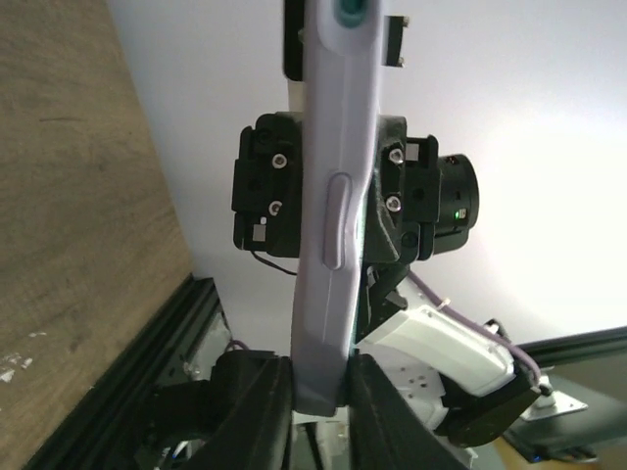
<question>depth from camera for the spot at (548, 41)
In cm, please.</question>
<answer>Approximately 61.8cm.</answer>
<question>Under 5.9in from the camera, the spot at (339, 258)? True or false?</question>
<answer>true</answer>
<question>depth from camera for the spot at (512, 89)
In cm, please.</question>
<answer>The camera is 63.8cm from the spot at (512, 89).</answer>
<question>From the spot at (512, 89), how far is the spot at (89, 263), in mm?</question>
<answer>Close to 674mm.</answer>
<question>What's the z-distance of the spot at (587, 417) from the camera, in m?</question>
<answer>The spot at (587, 417) sits about 0.673m away.</answer>
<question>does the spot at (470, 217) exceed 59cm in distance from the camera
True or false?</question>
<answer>false</answer>
